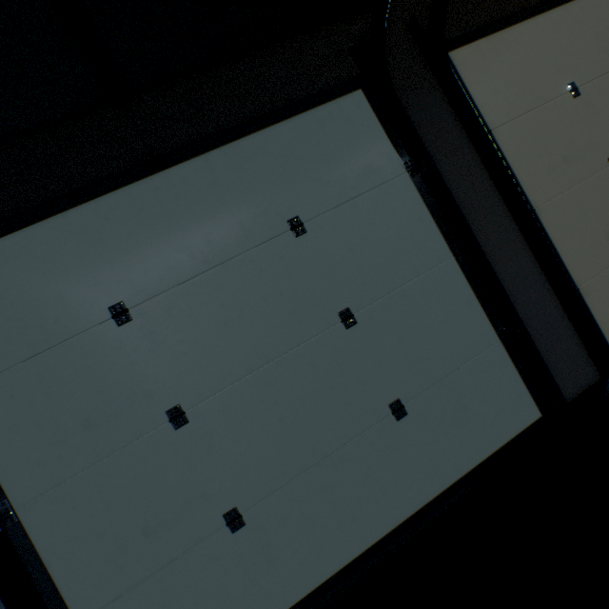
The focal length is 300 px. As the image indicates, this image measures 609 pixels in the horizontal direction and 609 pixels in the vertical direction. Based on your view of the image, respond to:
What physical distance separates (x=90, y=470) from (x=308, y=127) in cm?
187

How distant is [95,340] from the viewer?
132cm

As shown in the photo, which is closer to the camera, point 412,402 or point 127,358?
point 127,358

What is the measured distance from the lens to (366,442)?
1469 mm

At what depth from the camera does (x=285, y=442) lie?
141cm

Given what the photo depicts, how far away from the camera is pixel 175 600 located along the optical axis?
4.18 feet

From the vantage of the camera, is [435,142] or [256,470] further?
[435,142]

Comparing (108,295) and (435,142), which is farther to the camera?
(435,142)

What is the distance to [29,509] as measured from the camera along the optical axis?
4.00 ft

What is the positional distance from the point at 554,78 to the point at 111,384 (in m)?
2.98

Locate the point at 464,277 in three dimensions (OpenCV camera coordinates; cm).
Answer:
(86, -15, 164)

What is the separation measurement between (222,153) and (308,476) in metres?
1.59

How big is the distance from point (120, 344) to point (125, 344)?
0.02m

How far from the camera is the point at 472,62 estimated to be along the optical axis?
1.78 meters

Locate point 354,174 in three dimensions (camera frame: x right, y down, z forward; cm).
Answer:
(26, -68, 159)

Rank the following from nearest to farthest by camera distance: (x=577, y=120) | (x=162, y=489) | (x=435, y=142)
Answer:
(x=162, y=489)
(x=435, y=142)
(x=577, y=120)

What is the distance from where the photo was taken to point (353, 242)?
1.55 meters

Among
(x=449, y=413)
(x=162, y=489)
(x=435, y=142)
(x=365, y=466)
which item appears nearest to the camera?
(x=162, y=489)

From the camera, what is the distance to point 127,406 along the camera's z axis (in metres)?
1.31

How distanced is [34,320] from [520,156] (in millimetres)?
2611

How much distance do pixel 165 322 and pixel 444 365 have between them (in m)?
1.39

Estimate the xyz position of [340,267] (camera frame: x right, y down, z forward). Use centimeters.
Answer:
(18, -18, 153)

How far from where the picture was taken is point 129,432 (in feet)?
4.28
